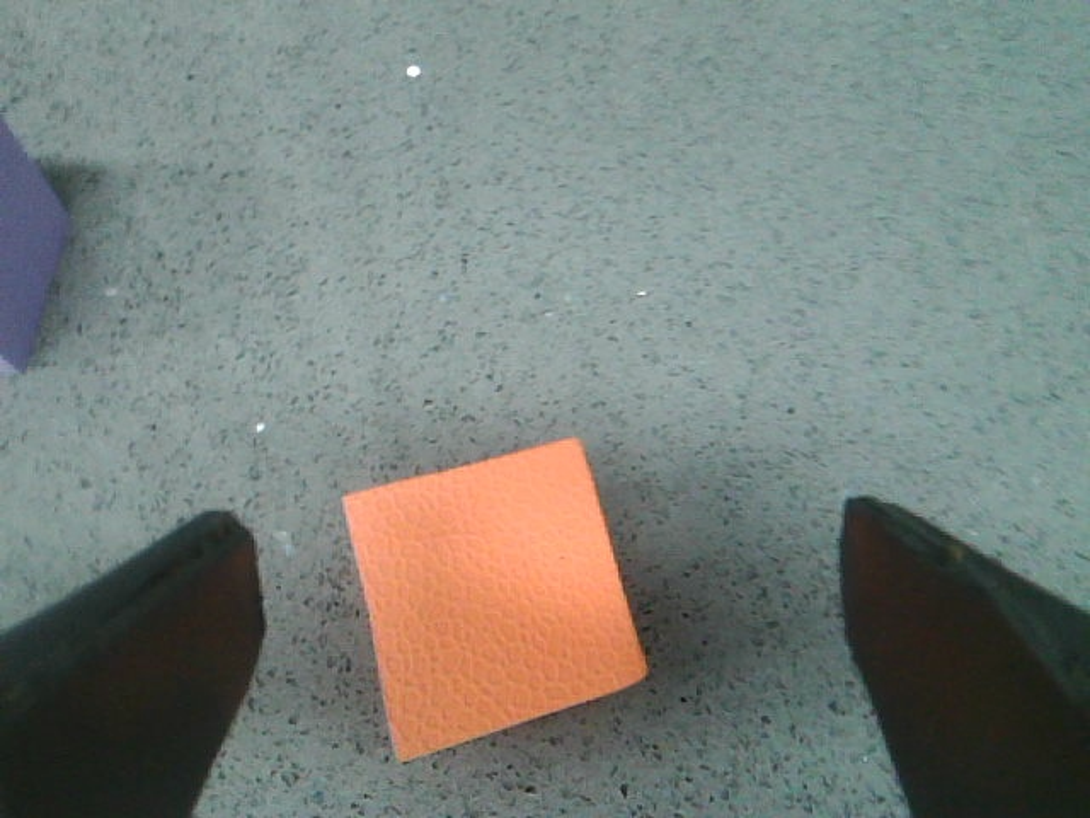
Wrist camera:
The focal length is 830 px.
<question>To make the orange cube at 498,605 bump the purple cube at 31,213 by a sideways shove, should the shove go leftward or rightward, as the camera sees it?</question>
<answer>leftward</answer>
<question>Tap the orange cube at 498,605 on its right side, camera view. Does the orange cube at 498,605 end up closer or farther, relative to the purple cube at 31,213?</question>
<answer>closer</answer>
